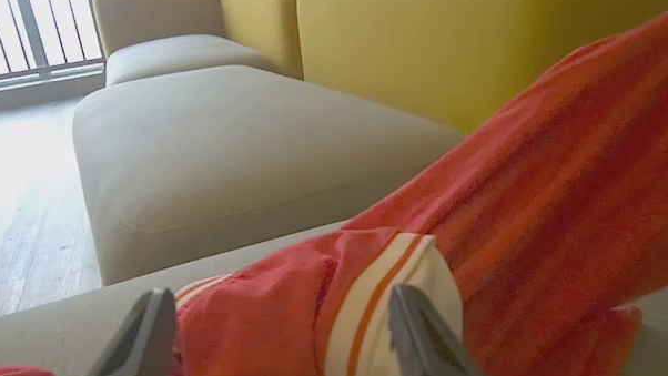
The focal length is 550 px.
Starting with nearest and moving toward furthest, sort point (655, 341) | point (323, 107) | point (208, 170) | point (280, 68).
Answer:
point (655, 341) < point (208, 170) < point (323, 107) < point (280, 68)

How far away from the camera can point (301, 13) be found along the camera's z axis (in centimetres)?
153.0

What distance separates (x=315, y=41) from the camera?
1.460 meters

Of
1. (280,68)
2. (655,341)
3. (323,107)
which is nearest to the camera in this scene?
(655,341)

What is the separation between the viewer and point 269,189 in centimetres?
69.2

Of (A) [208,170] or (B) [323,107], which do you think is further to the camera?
(B) [323,107]

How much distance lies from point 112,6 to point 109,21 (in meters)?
0.071

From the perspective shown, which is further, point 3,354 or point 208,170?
point 208,170

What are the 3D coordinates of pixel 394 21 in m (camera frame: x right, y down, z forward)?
(0.110, -0.311, 1.045)

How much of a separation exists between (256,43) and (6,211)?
1030mm

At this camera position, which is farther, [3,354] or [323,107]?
[323,107]

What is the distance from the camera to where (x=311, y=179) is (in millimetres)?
707

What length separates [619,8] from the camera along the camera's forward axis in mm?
707

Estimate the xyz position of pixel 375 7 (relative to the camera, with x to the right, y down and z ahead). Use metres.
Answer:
(0.079, -0.359, 1.108)

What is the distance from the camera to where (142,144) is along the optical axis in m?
0.861

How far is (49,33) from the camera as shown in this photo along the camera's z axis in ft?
10.254

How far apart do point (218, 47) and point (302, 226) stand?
1.397m

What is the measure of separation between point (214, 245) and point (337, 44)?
2.610 ft

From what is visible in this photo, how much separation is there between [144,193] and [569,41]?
0.575 metres

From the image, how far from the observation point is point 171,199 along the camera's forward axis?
2.229 ft

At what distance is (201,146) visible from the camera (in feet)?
2.661

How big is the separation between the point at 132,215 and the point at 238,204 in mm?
134

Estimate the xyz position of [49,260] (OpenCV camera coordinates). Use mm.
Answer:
(-712, 179, 1280)
